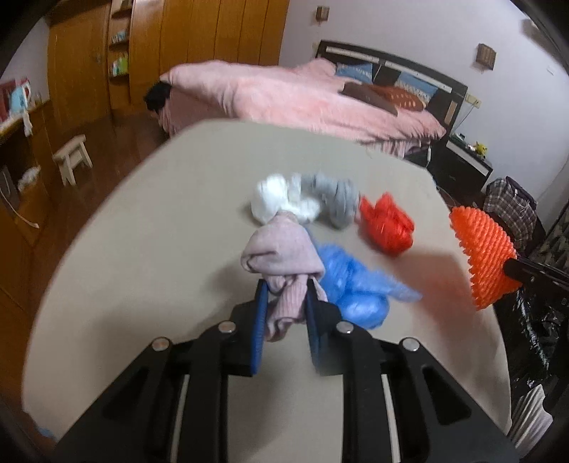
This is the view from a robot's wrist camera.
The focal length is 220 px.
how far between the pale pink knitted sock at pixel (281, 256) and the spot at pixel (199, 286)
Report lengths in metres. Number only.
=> 0.105
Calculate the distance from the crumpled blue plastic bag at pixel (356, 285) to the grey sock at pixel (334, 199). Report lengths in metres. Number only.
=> 0.101
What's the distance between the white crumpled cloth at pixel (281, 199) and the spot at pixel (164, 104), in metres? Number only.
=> 1.640
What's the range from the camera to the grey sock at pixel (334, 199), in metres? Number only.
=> 0.225
